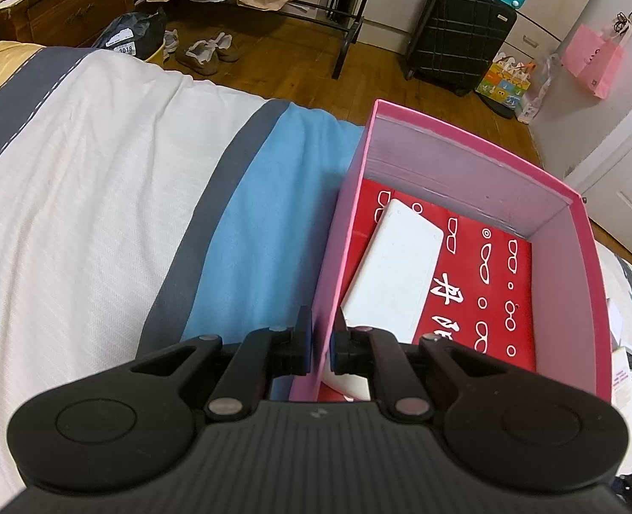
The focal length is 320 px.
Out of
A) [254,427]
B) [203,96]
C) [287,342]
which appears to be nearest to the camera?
[254,427]

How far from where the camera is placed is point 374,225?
23.3 centimetres

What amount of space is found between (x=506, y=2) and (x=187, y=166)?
1382 mm

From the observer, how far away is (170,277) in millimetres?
223

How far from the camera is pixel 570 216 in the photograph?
0.214 metres

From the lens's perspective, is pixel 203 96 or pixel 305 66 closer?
pixel 203 96

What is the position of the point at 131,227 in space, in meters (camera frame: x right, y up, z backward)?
(-0.153, 0.022, -0.231)

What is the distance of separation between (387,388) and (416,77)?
1.507 m

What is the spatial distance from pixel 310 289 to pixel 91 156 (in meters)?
0.254

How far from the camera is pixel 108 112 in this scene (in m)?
0.276

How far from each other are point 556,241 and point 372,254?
0.184m

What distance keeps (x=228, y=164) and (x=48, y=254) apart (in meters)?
0.189

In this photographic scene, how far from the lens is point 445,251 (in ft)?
0.806

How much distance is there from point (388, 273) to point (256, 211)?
0.401ft

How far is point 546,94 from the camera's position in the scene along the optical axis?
1163 mm

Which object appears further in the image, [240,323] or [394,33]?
[394,33]

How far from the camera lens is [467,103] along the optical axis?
1257 mm

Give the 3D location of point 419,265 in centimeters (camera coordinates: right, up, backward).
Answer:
(7.3, -0.7, -21.5)

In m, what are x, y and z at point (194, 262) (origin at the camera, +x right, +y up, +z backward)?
(-0.093, -0.005, -0.232)

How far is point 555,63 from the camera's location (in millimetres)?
1009

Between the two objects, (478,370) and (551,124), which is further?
(551,124)

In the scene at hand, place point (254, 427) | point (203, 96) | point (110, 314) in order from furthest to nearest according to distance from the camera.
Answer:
point (203, 96), point (110, 314), point (254, 427)

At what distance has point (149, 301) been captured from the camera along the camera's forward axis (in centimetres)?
21.2
